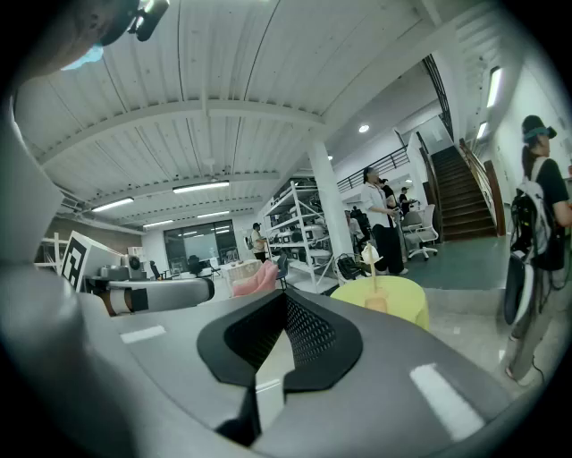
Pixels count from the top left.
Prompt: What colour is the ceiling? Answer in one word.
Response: White

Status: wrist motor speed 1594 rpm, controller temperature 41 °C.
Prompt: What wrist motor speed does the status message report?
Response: 1594 rpm

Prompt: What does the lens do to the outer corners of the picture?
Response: The corners are darkened to black by the round fisheye view.

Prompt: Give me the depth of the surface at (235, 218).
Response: Roughly 5.13 m.

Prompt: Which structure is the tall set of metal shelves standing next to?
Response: A white pillar

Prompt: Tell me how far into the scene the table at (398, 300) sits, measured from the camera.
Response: Roughly 0.55 m.

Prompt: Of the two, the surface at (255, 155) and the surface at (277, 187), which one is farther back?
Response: The surface at (277, 187).

